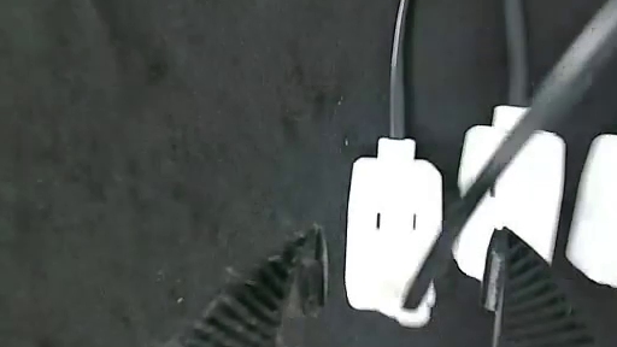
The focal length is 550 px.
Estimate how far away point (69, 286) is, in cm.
19.6
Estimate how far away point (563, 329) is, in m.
0.10
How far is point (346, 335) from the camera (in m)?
0.20
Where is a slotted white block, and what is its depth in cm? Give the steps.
Location: (393, 219)
Opposite edges: (386, 314), (400, 140)
Apparent size = sqrt((400 - 386)^2 + (314 - 140)^2) = 175 px
True size ≈ 6.0 cm
Distance = focal length * true size / apparent size = 550 * 6.0 / 175 = 18.9 cm
